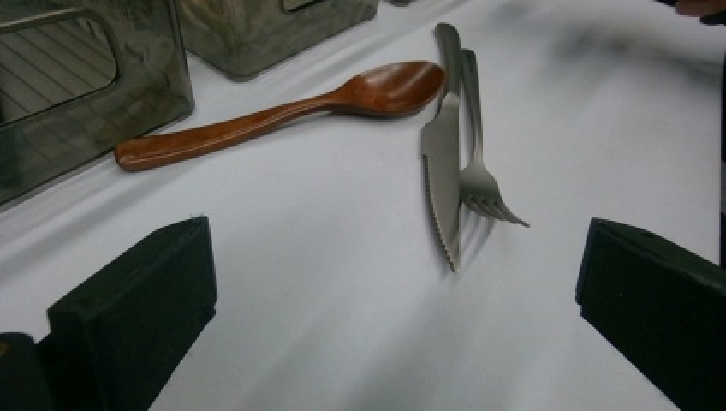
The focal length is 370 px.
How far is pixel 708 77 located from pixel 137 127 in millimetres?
448

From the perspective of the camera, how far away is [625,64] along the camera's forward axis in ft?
1.058

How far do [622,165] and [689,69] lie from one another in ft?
0.634

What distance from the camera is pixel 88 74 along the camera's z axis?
5.69 inches

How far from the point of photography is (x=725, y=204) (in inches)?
8.75

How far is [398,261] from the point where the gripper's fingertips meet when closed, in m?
0.054

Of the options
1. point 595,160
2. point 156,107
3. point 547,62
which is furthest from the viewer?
point 547,62

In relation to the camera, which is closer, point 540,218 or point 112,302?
point 112,302

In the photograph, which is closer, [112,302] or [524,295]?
[112,302]

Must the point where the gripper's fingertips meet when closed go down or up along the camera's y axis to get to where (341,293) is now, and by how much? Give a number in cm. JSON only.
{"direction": "down", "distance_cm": 2.8}

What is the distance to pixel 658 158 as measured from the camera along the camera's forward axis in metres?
0.243

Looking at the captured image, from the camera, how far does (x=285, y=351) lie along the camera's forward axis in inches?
5.25

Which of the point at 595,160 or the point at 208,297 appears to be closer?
the point at 208,297

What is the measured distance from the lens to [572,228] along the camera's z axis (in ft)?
0.633

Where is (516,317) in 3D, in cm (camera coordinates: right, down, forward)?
(6.5, 4.7, 15.6)

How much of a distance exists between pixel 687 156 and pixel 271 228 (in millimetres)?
278

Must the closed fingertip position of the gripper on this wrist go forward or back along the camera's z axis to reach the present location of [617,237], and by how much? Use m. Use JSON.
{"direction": "back", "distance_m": 0.038}

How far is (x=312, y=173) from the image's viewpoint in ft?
0.613

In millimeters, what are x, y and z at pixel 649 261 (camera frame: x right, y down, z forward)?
(54, 10, 69)

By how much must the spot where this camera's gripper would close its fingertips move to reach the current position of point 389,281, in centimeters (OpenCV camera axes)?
(0.2, 2.5, 4.4)

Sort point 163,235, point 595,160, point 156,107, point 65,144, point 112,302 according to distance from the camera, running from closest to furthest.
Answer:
point 112,302
point 163,235
point 65,144
point 156,107
point 595,160

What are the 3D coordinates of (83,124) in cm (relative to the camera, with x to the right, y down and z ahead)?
(-11.6, -3.4, 15.3)

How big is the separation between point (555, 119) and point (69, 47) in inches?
10.50

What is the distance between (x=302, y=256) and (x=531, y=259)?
108 millimetres

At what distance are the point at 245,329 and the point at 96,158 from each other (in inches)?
4.18

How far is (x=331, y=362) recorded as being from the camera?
134 millimetres

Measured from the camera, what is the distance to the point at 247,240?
15.8 centimetres
